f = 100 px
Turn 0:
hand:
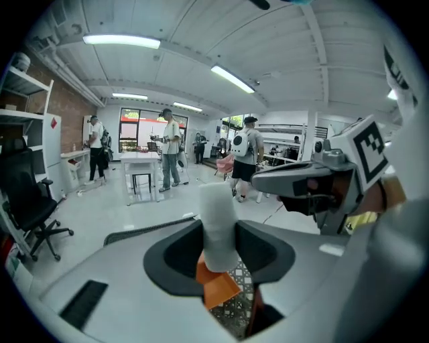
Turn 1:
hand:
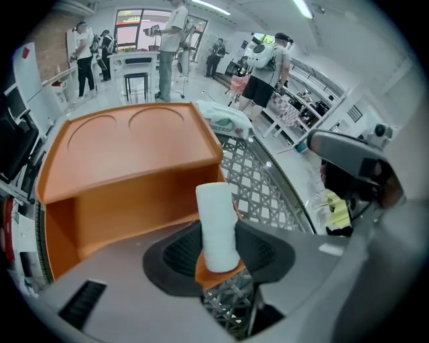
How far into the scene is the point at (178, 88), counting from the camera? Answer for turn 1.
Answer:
around 1.85 meters
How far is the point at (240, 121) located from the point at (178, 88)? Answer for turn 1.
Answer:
around 2.57 meters
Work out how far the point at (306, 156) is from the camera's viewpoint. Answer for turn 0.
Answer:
around 2.29 meters
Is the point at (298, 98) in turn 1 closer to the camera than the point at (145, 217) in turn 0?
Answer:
nope
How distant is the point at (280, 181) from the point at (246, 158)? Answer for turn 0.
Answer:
around 1.71 meters
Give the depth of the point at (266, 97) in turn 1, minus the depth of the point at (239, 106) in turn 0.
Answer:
-2.46 meters
